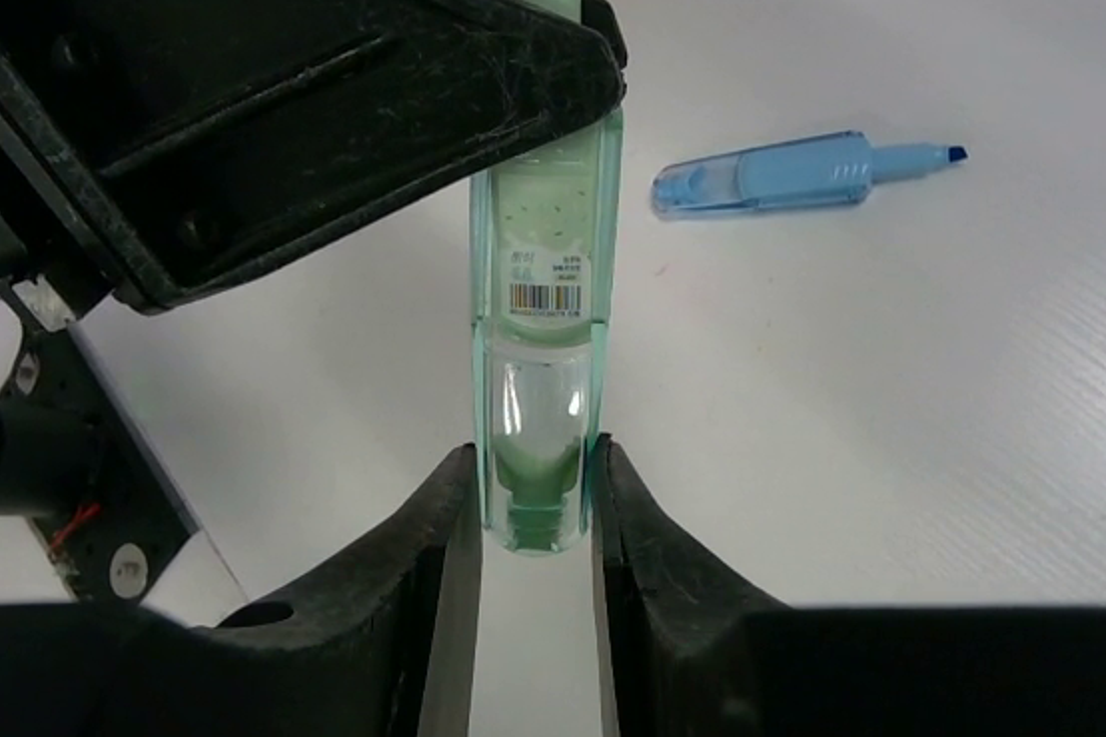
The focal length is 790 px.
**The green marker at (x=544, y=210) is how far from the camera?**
5.3 inches

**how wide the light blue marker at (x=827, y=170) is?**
1.0 inches

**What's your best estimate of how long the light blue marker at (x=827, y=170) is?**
4.5 inches

